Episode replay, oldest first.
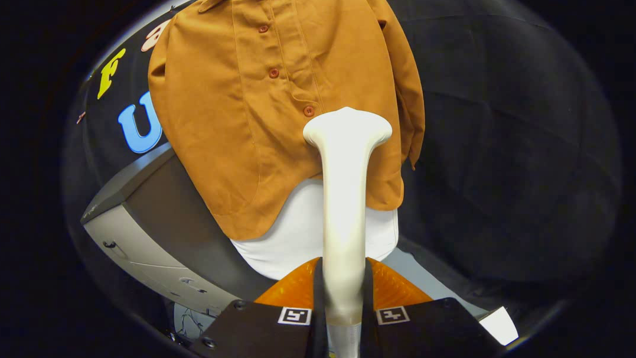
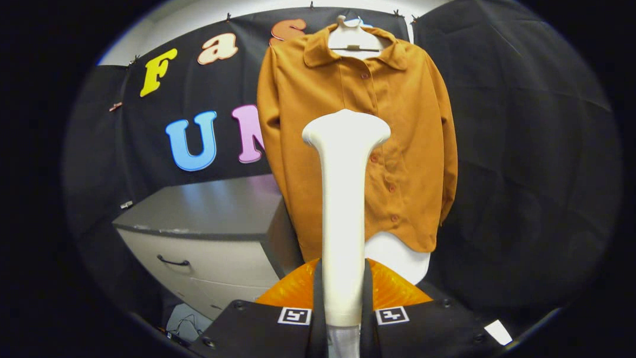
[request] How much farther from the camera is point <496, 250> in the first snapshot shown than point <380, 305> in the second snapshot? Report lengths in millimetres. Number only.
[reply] 331
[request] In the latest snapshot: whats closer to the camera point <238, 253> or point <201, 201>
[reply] point <238, 253>
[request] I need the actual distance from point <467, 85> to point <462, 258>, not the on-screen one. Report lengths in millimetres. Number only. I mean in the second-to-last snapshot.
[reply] 752
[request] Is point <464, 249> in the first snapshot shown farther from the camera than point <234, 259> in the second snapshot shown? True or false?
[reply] true
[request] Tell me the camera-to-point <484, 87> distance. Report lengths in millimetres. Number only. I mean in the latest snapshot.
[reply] 466
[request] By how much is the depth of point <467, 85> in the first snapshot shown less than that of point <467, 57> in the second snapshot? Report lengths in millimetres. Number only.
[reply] 98
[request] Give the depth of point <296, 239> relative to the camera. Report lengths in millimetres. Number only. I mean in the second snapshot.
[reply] 433
